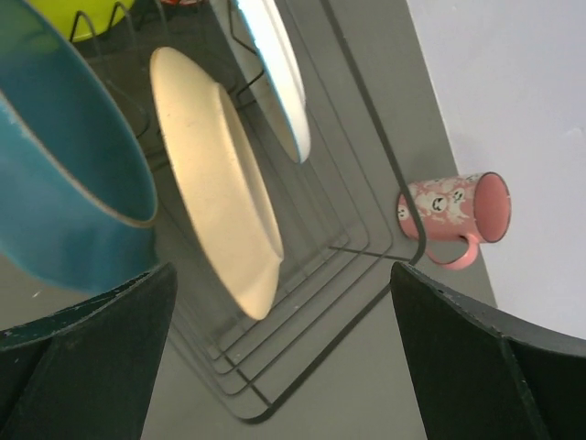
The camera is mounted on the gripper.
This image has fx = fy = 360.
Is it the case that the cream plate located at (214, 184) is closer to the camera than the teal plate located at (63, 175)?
nope
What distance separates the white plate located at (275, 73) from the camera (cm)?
Its depth is about 19.0 centimeters.
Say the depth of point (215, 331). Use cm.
The depth is 35.9 centimeters.
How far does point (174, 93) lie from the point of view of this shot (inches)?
About 7.2 inches from the camera.
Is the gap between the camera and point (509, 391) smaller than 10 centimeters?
yep
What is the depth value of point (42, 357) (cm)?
I'd estimate 6.8 centimeters.
